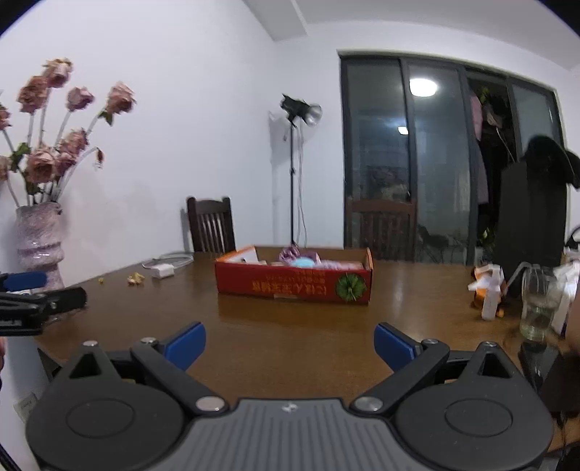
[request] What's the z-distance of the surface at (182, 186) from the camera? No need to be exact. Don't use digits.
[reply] one hundred eleven centimetres
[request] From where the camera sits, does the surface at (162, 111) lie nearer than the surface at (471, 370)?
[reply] no
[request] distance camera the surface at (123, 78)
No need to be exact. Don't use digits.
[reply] sixty-five centimetres
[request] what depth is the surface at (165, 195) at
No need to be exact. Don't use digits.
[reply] one hundred one centimetres
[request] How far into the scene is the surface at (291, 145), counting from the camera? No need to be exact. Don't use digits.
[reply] one hundred ninety-four centimetres
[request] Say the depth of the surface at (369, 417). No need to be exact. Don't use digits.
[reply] five centimetres
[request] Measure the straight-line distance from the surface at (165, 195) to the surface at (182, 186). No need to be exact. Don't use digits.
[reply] twelve centimetres
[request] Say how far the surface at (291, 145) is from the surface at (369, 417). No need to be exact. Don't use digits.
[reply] two hundred eleven centimetres
